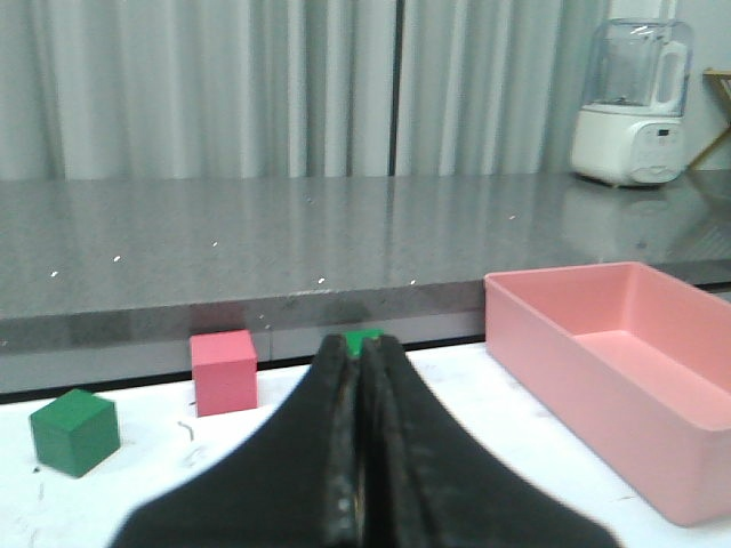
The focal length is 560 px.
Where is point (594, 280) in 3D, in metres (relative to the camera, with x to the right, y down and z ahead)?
(0.296, 0.041, 0.731)

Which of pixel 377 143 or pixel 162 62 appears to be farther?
pixel 377 143

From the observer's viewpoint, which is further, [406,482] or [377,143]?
[377,143]

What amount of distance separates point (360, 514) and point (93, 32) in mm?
1135

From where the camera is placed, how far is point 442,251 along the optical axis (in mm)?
777

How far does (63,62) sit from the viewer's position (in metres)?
1.013

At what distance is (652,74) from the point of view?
4.025 ft

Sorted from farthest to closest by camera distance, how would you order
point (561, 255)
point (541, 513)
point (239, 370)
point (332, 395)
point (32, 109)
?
point (32, 109) > point (561, 255) > point (239, 370) > point (332, 395) > point (541, 513)

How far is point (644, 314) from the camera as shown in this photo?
74.2cm

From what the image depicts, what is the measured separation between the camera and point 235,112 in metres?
1.140

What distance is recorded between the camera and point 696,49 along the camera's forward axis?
145.6cm

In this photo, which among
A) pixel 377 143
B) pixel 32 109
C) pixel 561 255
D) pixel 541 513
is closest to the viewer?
pixel 541 513

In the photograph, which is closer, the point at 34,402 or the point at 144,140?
the point at 34,402

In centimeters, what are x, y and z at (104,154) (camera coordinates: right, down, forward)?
(-50.7, -18.2, 109.3)

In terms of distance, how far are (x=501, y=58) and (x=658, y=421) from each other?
1.004 m

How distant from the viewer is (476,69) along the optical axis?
4.209 feet

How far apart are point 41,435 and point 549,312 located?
1.868 feet

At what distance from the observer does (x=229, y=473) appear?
0.219ft

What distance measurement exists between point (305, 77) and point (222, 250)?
562mm

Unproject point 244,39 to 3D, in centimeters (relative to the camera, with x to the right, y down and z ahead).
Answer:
(-23.2, -40.1, 107.8)

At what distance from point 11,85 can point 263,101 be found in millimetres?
447

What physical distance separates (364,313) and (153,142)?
2.308 feet

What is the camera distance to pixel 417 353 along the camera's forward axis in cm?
68.6
